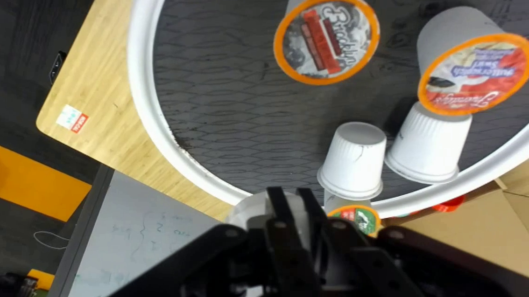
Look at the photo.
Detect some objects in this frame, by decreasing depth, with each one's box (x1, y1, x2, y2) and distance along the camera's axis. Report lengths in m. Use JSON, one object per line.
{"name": "orange panel", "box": [28, 269, 55, 290], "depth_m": 3.960}
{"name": "cardboard box", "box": [394, 182, 529, 277], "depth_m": 0.505}
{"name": "red plastic object", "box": [432, 195, 466, 213], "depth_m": 0.496}
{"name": "green object", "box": [331, 206, 379, 235], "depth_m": 0.287}
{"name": "coffee pod", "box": [324, 190, 381, 235], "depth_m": 0.282}
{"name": "round black tray", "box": [154, 0, 529, 201], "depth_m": 0.262}
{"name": "white paper cup", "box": [317, 122, 386, 200], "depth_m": 0.253}
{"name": "white paper cup", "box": [385, 102, 472, 184], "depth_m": 0.230}
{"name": "white paper cup", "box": [417, 7, 529, 115], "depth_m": 0.174}
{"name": "coffee pod", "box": [273, 0, 380, 85], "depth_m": 0.174}

